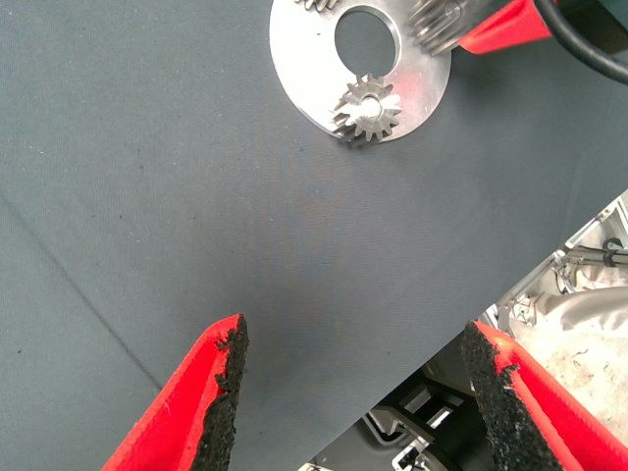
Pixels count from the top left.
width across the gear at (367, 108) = 4.2 cm
